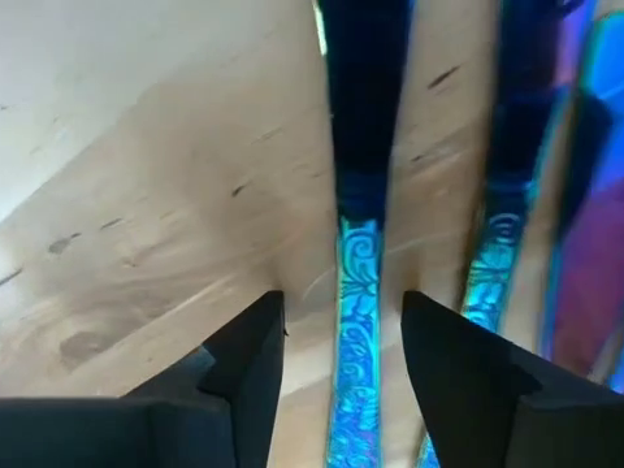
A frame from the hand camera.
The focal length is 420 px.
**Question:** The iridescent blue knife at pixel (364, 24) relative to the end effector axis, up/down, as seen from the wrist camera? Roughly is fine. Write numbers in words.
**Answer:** seven centimetres up

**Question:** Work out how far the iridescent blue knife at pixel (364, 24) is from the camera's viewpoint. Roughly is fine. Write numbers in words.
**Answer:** eight centimetres

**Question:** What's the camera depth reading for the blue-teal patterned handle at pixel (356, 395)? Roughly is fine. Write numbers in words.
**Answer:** twelve centimetres

